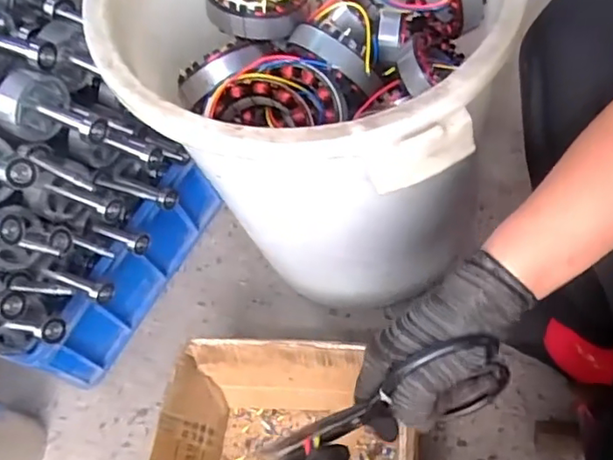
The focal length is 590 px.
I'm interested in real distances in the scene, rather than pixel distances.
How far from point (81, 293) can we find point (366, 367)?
1.696 ft

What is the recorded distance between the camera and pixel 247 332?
36.04 inches

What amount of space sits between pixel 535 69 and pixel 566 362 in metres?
0.42

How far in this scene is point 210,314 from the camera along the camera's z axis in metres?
0.95

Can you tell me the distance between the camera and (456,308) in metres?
0.39

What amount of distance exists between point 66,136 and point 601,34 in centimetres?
64.3

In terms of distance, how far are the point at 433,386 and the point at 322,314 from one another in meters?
0.53

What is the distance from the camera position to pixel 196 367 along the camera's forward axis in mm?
788

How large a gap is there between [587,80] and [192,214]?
675 mm

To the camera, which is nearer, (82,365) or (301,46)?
(301,46)

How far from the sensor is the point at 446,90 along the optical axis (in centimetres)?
46.9

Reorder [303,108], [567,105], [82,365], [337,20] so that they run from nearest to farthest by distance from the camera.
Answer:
[567,105], [303,108], [337,20], [82,365]

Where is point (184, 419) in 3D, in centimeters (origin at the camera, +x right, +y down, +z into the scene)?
(-14.0, 23.5, 76.3)

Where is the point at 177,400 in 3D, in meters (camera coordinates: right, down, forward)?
(-0.147, 0.208, 0.755)

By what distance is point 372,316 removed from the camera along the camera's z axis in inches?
34.97

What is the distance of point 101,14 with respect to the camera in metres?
0.58

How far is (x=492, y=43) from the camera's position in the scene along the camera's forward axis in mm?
490

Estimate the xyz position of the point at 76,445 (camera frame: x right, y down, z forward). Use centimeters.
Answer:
(-30.8, 30.4, 89.3)

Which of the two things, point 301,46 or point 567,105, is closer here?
point 567,105

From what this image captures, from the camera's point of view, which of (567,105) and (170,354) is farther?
(170,354)

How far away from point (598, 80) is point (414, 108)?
7.07 inches

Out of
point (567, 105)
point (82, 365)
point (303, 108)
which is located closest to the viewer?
point (567, 105)

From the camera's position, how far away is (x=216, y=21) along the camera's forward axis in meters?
0.71
